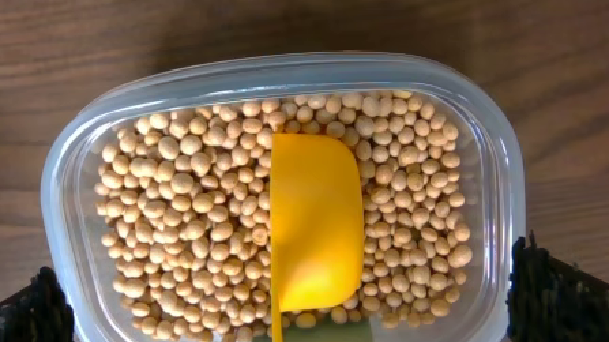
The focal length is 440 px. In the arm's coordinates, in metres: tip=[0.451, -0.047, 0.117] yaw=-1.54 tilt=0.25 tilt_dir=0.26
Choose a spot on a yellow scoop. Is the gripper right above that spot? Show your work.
Yellow scoop: at (315, 220)
Where the gripper would land: (283, 217)
Gap right in the picture ≈ 0.011 m
Gap up in the picture ≈ -0.001 m
Picture right, in the arm's axes = (cos(yaw), sin(yaw)) = (cos(-1.54), sin(-1.54)) = (0.031, -1.000)
Picture up, in the arm's axes = (-sin(yaw), cos(yaw)) = (1.000, 0.031)
Move = gap right × picture right + gap up × picture up = 0.011 × (0.031, -1.000) + (-0.001) × (1.000, 0.031) = (-0.001, -0.011) m
New position = tip + move = (0.451, -0.047) + (-0.001, -0.011) = (0.450, -0.058) m
Length of the move = √((-0.001)² + (-0.011)²) = 0.011 m
Lined up (within 0.02 m)? 0.011 < 0.02, so yes
